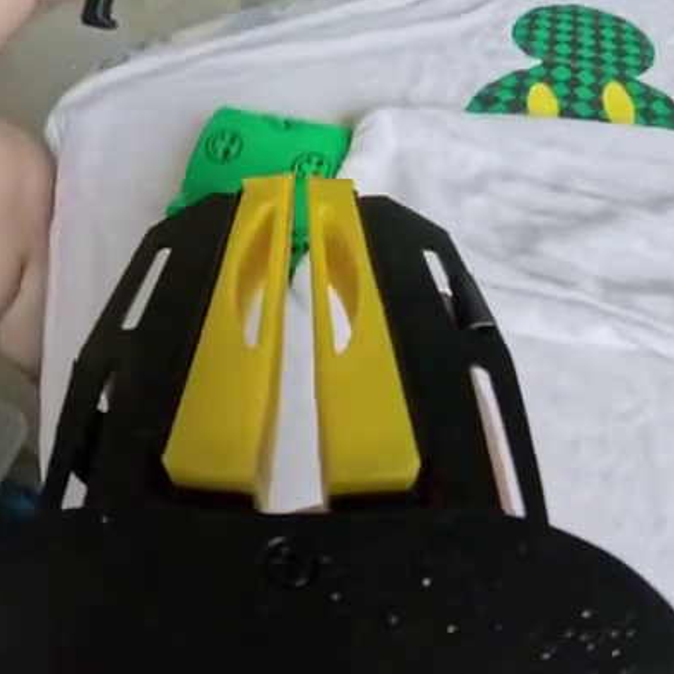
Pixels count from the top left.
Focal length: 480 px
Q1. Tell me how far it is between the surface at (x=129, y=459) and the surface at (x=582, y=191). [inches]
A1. Estimated: 12 in.

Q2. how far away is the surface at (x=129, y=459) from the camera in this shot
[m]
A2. I'd estimate 0.07 m.

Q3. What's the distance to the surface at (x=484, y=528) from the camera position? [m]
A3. Somewhere near 0.06 m.

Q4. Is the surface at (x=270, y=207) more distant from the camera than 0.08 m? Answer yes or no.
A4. yes

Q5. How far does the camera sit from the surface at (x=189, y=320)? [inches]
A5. About 3 in.

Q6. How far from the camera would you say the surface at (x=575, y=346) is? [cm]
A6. 25 cm, roughly.

